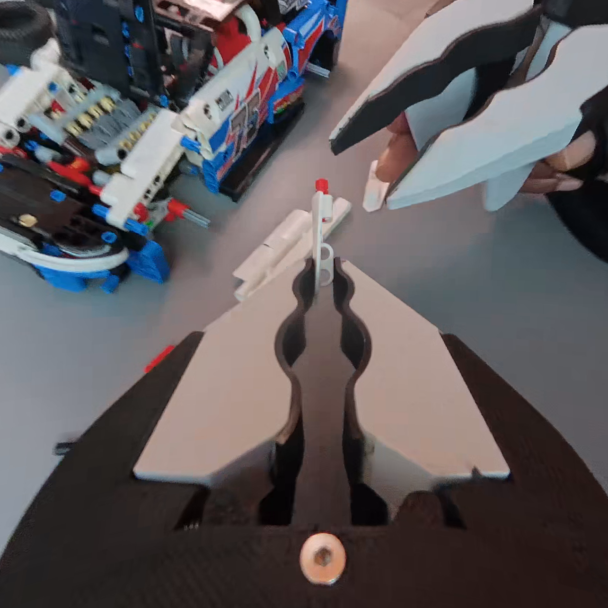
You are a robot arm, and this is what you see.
In camera coordinates, the partly built race car seen at <127, 119> has a depth of 201 millimetres.
The range from the camera to the spot at <530, 311> is 201 millimetres.
The distance from the camera to the red pin seen at <321, 184> is 146 millimetres.
Measured in 3D, the distance from the spot at <364, 152> to the partly built race car seen at <127, 119> is 142 millimetres.
The white panel assembly seen at <284, 244> has a depth from the camera of 201 millimetres.
Seen from the camera, the spot at <154, 119> lies at a depth of 197 millimetres.
Relative to the camera, the spot at <359, 1> sits at a depth of 351 millimetres.
The z-distance from the camera to the spot at <252, 57> is 211 millimetres.
